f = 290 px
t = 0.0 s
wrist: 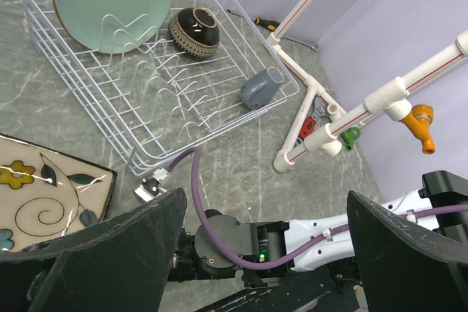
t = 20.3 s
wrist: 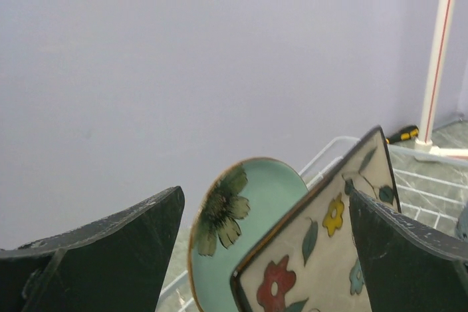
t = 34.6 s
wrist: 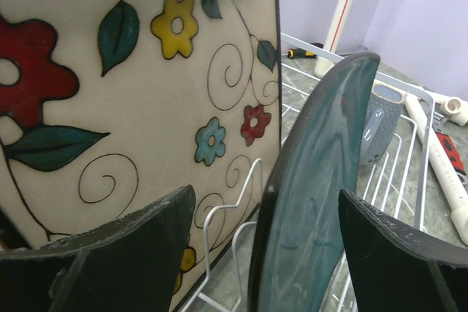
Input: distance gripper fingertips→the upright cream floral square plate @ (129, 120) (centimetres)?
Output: 7.8 centimetres.
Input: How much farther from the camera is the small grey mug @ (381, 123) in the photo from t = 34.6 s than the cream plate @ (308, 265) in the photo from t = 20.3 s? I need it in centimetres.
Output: 12.3 centimetres.
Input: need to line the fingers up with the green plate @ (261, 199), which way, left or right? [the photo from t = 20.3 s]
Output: Left.
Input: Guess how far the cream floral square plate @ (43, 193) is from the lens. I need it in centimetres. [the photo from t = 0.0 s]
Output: 34.6 centimetres.
